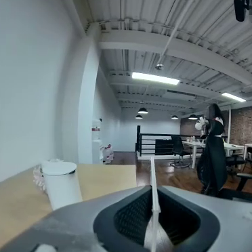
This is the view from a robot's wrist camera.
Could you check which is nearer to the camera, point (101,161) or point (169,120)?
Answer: I'd say point (101,161).
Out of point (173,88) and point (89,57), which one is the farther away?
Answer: The farther one is point (173,88).
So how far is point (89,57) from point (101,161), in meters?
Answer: approx 1.95 m
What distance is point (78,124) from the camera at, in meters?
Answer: 1.34 m.
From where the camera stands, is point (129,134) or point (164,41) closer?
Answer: Pretty sure it's point (164,41).
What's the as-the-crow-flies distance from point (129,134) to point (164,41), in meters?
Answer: Somewhere around 3.75 m.
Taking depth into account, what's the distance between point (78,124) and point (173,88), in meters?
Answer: Estimated: 3.18 m.
